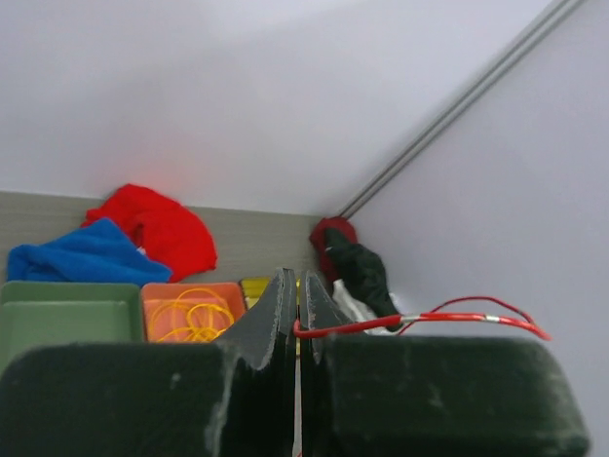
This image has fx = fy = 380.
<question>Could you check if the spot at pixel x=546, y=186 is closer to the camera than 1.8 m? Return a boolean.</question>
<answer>True</answer>
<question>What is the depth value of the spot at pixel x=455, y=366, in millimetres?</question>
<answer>33</answer>
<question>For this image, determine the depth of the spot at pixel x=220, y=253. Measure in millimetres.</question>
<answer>834</answer>
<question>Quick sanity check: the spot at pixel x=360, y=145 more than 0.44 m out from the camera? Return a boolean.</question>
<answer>True</answer>
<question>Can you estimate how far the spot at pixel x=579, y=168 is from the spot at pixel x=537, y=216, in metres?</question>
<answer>0.112</answer>
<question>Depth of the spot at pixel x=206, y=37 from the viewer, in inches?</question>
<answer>21.6</answer>
